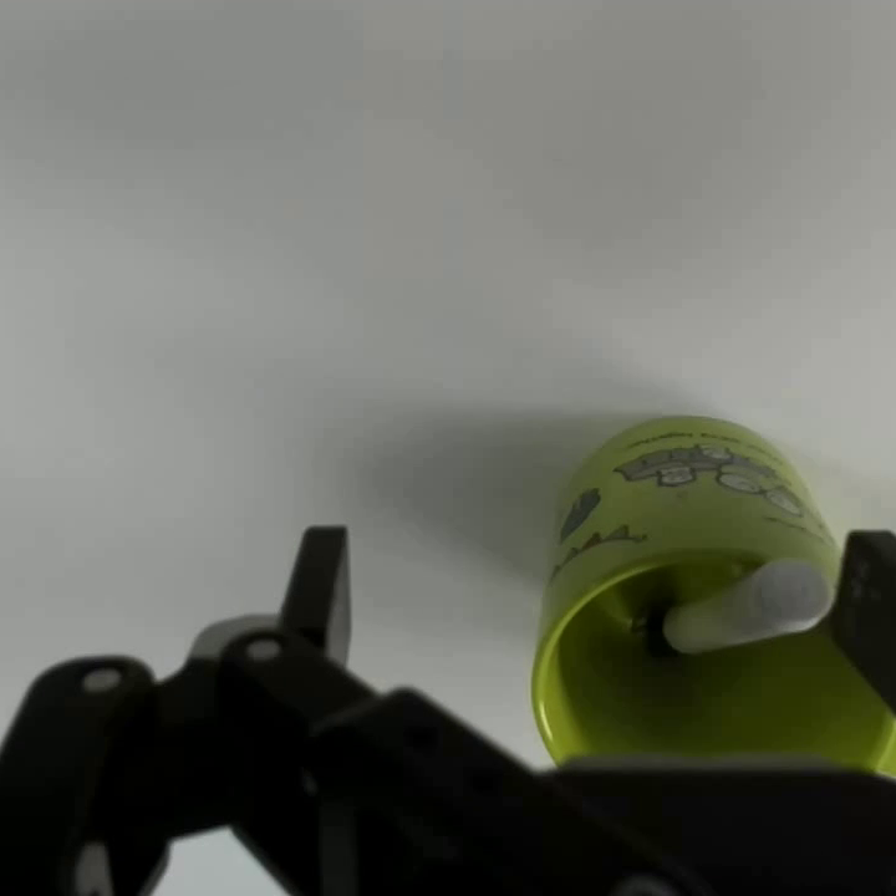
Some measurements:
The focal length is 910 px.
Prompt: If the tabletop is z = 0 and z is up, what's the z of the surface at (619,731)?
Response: Its height is 0.072 m.

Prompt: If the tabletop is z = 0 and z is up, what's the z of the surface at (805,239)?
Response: It's 0.000 m up.

